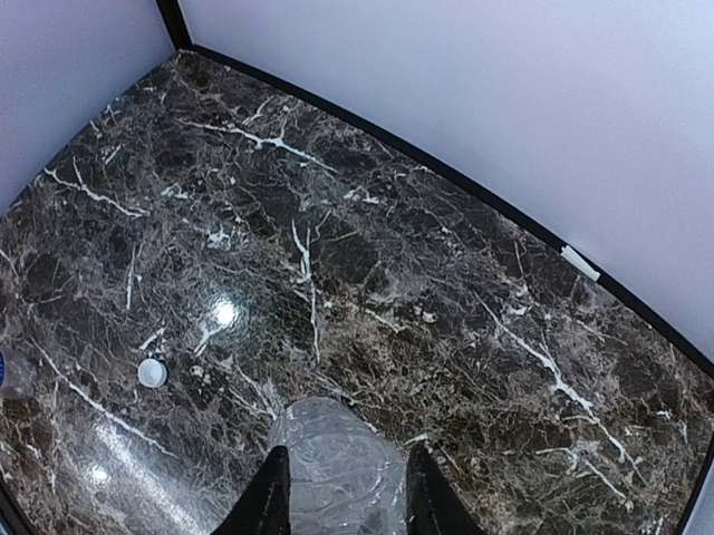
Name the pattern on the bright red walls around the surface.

The walls aren't red; they're plain and pale.

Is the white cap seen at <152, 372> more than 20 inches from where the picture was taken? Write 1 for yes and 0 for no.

0

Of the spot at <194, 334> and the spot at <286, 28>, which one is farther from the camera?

the spot at <286, 28>

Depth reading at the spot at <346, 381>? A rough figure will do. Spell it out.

fifteen inches

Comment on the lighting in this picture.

The lighting is rather dim, with bright reflections of lights on the glossy surface.

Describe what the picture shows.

A dark gripper reaches toward a clear plastic object on a glossy, dark marble-patterned surface, with a small round white item to the left and pale walls behind.

